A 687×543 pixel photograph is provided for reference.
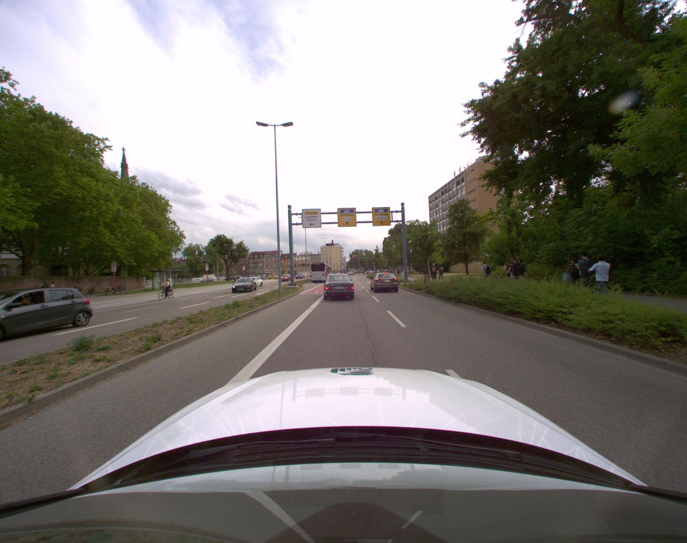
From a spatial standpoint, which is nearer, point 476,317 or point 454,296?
point 476,317

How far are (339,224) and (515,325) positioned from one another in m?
19.0

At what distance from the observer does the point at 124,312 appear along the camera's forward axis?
13874mm

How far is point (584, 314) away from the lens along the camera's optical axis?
18.0ft

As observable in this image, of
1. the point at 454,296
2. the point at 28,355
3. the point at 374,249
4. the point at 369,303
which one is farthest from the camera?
the point at 374,249

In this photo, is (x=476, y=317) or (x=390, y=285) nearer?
(x=476, y=317)

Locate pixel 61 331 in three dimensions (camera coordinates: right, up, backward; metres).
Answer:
(-9.56, -2.01, -8.58)

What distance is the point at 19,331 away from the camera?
7584mm

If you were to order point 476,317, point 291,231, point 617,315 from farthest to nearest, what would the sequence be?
point 291,231 → point 476,317 → point 617,315

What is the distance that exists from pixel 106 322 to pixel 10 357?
17.8 ft

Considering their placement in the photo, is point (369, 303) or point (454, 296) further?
point (369, 303)

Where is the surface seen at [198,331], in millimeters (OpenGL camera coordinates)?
(-3686, -1482, -6317)

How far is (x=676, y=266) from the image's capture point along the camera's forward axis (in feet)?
29.0

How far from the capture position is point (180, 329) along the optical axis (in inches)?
269

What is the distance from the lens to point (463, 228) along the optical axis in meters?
36.7

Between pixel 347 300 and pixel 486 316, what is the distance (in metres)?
7.11

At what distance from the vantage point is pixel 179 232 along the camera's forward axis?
50401 millimetres

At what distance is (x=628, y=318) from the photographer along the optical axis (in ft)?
15.2

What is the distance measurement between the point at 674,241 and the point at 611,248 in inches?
70.3

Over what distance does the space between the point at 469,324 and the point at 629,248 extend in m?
8.88

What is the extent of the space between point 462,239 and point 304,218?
23.1 metres

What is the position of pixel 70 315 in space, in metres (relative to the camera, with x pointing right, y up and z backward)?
(-9.70, -1.57, -8.99)

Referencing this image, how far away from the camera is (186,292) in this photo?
31073mm
